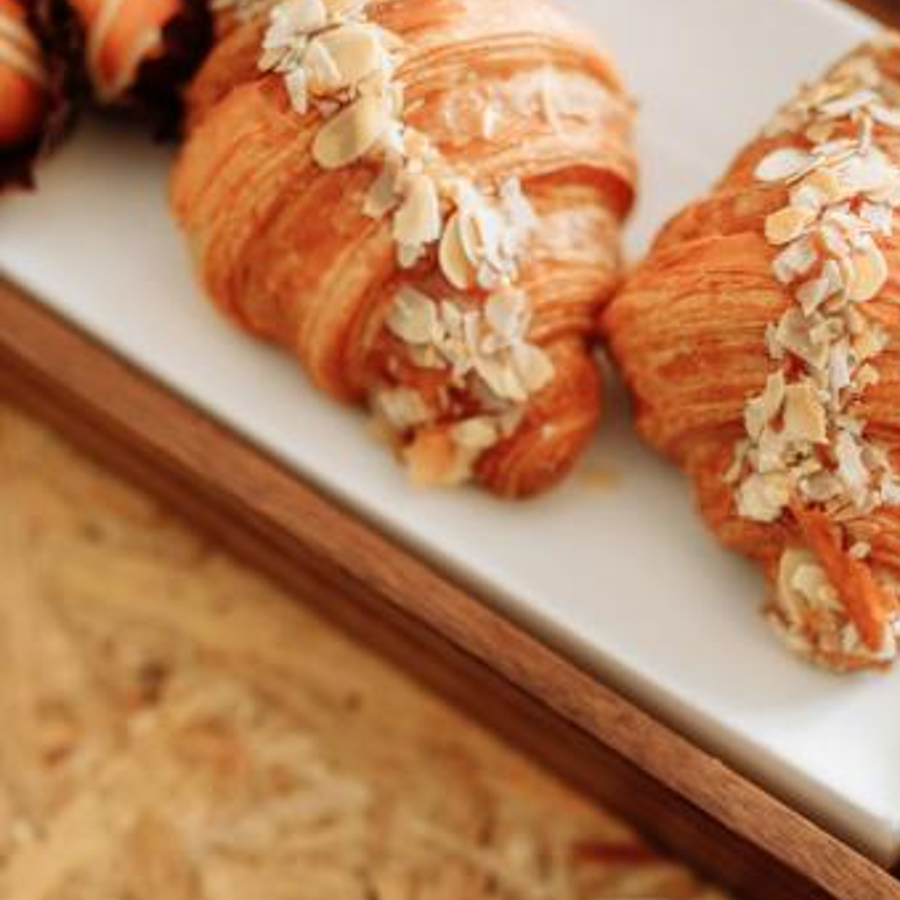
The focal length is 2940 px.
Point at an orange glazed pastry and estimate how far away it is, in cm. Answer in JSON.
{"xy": [864, 351], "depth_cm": 49.1}
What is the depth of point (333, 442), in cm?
53.8
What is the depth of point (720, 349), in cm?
50.3
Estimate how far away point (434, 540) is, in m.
0.527
